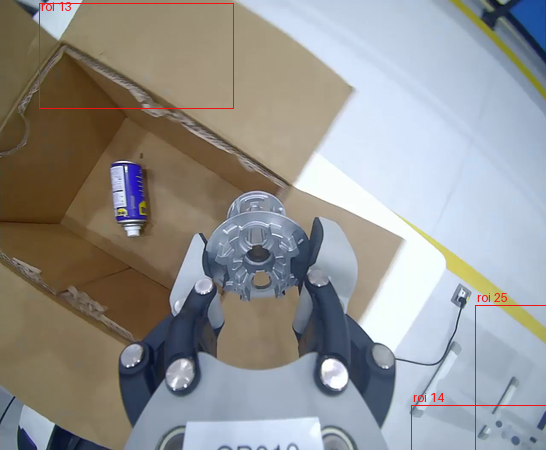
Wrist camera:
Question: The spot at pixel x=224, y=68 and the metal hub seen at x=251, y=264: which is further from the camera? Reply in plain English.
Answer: The spot at pixel x=224, y=68 is further.

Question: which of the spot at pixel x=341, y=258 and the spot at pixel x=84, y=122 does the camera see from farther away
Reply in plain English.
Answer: The spot at pixel x=84, y=122 is further away.

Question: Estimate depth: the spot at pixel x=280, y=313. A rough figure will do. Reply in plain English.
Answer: Around 20 cm.

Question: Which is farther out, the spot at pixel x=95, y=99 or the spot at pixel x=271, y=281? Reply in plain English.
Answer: My answer is the spot at pixel x=95, y=99.

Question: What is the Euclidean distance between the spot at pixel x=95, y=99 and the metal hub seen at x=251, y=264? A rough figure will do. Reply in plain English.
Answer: That's roughly 35 cm.

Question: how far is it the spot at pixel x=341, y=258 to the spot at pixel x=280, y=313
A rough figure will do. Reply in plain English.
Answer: Roughly 13 cm in a straight line.

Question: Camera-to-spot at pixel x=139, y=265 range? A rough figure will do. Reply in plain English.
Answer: Approximately 35 cm.

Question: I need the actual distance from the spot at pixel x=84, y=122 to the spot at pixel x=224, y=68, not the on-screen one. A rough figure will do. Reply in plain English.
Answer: Roughly 24 cm in a straight line.

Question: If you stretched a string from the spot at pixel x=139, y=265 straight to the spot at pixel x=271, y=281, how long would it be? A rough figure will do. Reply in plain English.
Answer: Best guess: 32 cm.

